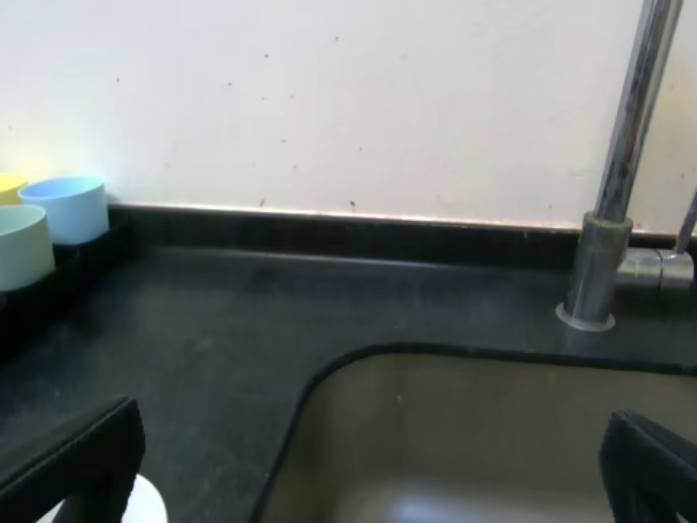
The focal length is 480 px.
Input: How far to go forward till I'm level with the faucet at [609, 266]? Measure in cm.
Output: Around 25.7 cm
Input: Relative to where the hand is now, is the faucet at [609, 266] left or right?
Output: Right
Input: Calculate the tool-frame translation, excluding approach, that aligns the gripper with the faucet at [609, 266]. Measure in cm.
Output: Right by 17.7 cm, then down by 10.2 cm
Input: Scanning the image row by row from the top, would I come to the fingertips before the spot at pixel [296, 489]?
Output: Yes
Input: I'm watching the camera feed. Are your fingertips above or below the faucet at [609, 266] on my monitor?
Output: Below
